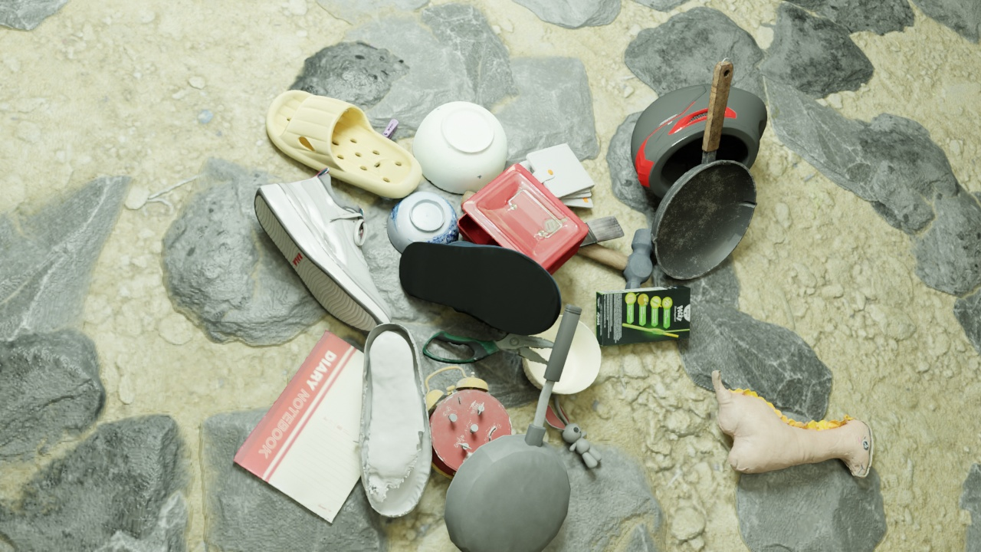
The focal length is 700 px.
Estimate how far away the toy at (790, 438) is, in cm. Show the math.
Edge pixels: (717, 417), (869, 471)
Actual size across the view ≈ 24.8 cm
Size in the image = √((869 - 717)² + (471 - 417)²) = 161 px
Depth = focal length × actual size / size in the image = 700 × 24.8 / 161 = 107.8 cm
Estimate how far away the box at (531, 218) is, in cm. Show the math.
Edge pixels: (480, 189), (562, 265)
Actual size across the view ≈ 16.4 cm
Size in the image = √((562 - 480)² + (265 - 189)²) = 112 px
Depth = focal length × actual size / size in the image = 700 × 16.4 / 112 = 102.5 cm
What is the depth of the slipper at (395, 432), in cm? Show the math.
Edge pixels: (395, 323), (395, 517)
Actual size across the view ≈ 25.4 cm
Size in the image = 517 - 323 = 194 px
Depth = focal length × actual size / size in the image = 700 × 25.4 / 194 = 91.6 cm
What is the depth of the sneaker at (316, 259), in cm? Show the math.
Edge pixels: (285, 182), (389, 323)
Actual size across the view ≈ 24.7 cm
Size in the image = √((389 - 285)² + (323 - 182)²) = 175 px
Depth = focal length × actual size / size in the image = 700 × 24.7 / 175 = 98.8 cm
